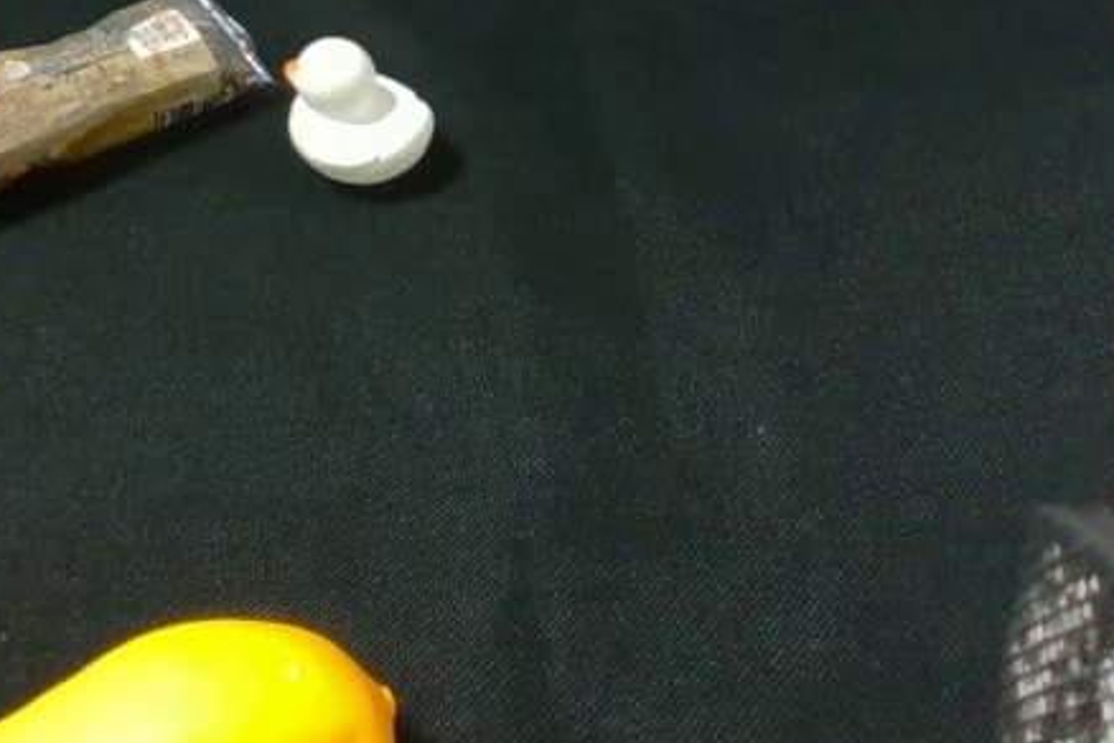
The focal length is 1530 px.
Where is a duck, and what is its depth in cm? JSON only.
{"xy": [357, 125], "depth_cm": 51.8}
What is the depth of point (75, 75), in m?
0.521
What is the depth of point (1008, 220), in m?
0.523
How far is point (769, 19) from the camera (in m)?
0.593
